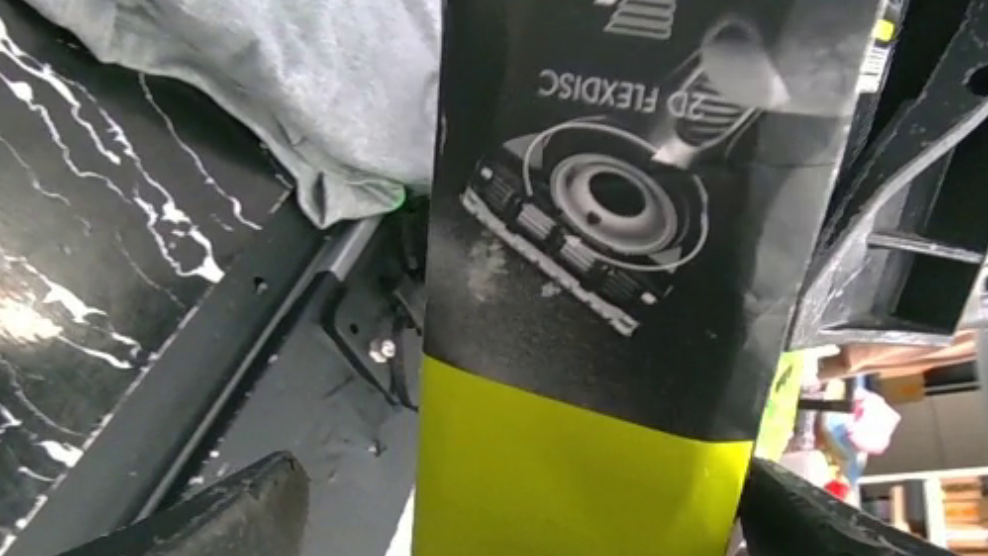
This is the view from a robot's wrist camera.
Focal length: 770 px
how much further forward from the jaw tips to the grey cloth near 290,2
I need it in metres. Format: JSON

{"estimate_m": 0.293}

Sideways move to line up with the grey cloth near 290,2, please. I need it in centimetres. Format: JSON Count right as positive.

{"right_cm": -11.9}

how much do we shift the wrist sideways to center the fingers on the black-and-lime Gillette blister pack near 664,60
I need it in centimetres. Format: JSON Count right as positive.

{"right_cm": 1.7}

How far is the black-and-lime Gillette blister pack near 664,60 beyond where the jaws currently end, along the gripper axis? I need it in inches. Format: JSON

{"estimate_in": 0.3}

